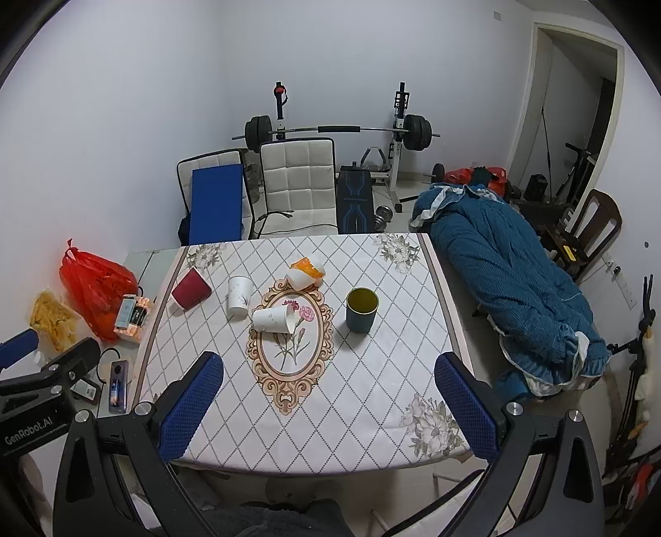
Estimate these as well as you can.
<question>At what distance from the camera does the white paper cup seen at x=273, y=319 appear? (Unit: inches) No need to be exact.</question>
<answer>about 23in</answer>
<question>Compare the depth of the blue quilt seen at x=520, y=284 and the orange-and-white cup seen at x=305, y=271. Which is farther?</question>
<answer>the blue quilt</answer>
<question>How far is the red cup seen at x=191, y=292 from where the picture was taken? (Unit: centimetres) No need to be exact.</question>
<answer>about 66cm</answer>
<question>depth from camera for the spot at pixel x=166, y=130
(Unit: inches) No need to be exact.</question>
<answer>about 40in</answer>
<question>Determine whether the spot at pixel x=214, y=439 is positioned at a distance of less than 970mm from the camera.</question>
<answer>yes</answer>
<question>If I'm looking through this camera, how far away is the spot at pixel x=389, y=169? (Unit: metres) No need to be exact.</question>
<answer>about 2.27m</answer>
